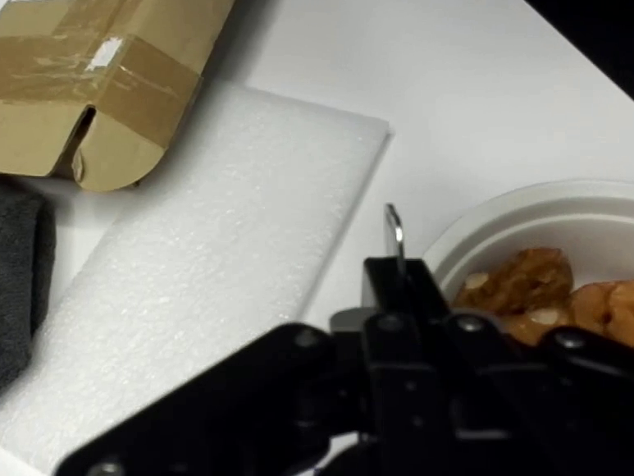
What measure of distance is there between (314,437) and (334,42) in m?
0.31

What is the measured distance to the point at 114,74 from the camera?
0.30m

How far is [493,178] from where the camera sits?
320 mm

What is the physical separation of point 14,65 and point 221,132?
0.12 m

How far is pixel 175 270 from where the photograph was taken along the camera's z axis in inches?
11.75

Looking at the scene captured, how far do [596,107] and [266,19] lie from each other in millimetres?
213

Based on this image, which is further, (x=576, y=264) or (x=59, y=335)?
(x=59, y=335)

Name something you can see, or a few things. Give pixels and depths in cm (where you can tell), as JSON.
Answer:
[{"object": "foam sheet", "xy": [245, 203], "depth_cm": 31.6}, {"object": "spatula", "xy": [396, 230]}]

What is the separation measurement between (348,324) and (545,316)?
13.3 centimetres

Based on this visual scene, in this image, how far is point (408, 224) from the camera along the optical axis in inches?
12.22

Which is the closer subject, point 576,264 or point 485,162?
point 576,264

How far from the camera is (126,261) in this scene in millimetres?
303

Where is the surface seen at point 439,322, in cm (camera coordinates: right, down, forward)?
(2.6, 1.8, 13.3)

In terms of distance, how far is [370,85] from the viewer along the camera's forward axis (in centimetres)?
36.3

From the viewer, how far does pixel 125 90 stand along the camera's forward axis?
30.2 cm

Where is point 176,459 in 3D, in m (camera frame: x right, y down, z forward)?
(-0.021, 0.033, 0.088)

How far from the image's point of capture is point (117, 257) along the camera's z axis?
304 mm

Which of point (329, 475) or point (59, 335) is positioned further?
point (59, 335)
